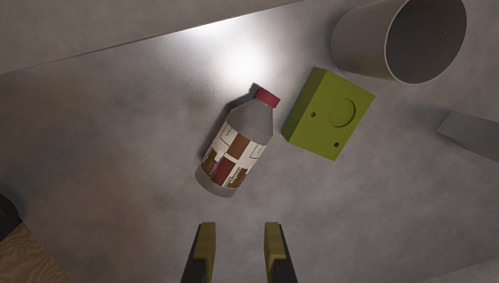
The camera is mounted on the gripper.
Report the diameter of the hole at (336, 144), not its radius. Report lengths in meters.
0.008 meters

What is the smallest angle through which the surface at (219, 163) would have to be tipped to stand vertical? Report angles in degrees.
58 deg

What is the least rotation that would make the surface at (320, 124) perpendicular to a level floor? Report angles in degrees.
90 deg

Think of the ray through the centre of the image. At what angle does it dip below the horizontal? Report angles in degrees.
66 deg

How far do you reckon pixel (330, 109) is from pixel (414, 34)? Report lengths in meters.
0.129 meters

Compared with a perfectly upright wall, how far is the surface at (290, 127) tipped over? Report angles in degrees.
0 deg

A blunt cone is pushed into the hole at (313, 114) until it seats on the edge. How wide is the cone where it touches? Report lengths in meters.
0.007 meters

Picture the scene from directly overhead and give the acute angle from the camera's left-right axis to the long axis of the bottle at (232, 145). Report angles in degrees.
58 deg

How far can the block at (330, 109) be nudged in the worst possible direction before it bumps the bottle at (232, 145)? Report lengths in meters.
0.025 meters

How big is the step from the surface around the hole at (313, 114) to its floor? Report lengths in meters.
0.007 meters

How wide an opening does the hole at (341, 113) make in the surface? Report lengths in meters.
0.041 meters

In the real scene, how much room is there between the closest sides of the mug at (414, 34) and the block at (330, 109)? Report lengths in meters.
0.013 meters

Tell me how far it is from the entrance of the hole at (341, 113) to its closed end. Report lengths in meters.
0.005 meters

